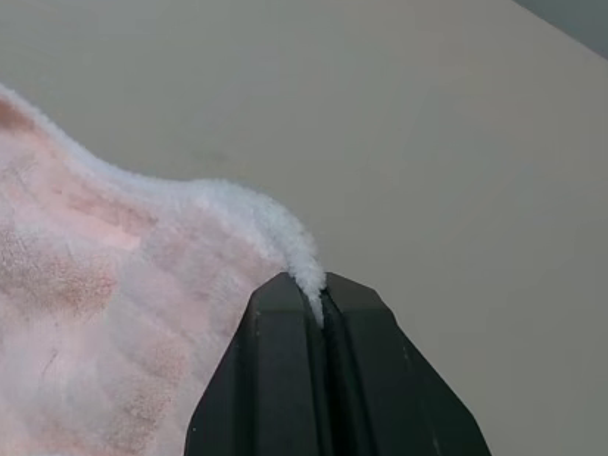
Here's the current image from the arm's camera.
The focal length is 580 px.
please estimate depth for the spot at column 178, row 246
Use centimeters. about 10.3 cm
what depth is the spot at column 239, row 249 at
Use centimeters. about 9.6 cm
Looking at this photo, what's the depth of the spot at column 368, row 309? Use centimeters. about 7.9 cm
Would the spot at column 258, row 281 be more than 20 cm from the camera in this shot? nope
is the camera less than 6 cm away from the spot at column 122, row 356 nope
